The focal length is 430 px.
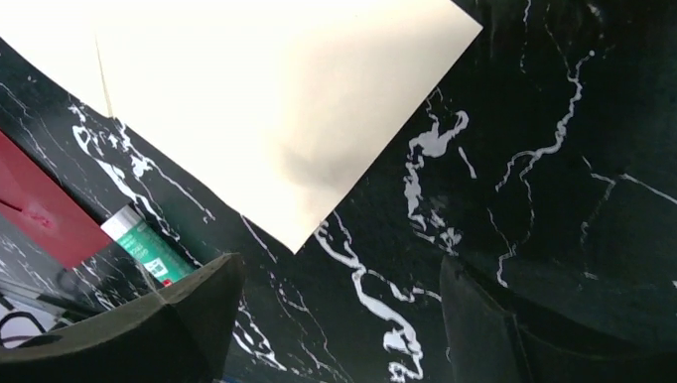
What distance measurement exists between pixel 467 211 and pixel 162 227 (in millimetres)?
193

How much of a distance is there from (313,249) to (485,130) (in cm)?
10.7

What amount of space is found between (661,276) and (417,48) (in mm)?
100

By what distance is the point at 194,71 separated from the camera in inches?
6.44

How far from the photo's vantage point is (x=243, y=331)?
1.034 feet

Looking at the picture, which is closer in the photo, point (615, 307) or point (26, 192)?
point (615, 307)

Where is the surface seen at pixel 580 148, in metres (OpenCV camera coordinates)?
(0.064, -0.012, 0.112)

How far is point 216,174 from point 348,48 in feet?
0.325

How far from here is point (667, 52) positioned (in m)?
0.090

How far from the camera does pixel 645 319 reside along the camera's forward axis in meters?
0.136

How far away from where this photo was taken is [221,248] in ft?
0.805

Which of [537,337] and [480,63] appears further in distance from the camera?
[480,63]

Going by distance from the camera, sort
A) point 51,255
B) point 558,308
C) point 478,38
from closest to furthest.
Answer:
point 478,38
point 558,308
point 51,255

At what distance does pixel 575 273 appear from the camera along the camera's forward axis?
0.138 meters

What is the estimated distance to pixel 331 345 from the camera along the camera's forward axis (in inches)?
10.26

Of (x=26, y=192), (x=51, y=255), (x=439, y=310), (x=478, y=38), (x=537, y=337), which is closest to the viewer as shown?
(x=537, y=337)

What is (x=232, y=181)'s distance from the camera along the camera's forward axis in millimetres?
197

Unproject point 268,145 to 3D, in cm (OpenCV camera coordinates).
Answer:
(-2.7, -1.8, 17.0)

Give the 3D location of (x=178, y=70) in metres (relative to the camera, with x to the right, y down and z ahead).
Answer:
(-0.060, -0.045, 0.168)

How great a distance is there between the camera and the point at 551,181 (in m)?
0.122

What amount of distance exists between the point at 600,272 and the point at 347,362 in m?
0.174

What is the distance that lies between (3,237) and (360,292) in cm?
44.3

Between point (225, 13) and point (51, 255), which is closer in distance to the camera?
point (225, 13)
